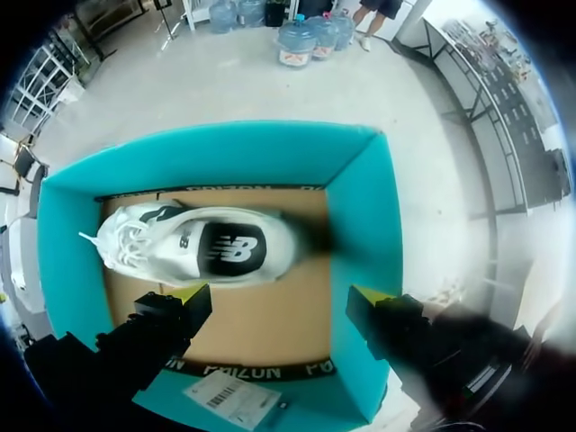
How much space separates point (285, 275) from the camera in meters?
0.246

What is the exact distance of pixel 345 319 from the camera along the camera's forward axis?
7.74 inches

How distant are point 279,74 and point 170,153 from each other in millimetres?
287

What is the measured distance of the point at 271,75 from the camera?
28.9 centimetres

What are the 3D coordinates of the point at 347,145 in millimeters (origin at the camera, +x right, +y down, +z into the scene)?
(53, -59, 139)

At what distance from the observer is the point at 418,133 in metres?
0.301

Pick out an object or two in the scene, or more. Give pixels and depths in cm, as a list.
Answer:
- teal shoebox [361, 207]: 16.3 cm

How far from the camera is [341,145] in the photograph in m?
0.140

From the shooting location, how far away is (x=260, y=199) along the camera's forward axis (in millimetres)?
255

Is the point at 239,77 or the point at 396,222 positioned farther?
the point at 239,77

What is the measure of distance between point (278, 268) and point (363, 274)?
8.2cm

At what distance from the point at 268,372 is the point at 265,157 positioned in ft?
0.938

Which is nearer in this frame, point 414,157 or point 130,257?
point 130,257

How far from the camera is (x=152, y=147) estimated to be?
118 millimetres

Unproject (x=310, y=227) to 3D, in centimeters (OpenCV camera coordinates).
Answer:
(3.9, 1.2, 25.5)

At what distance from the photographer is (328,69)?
0.306 metres

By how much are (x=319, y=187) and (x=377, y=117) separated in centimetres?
20.4

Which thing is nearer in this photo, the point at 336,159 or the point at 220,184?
the point at 336,159
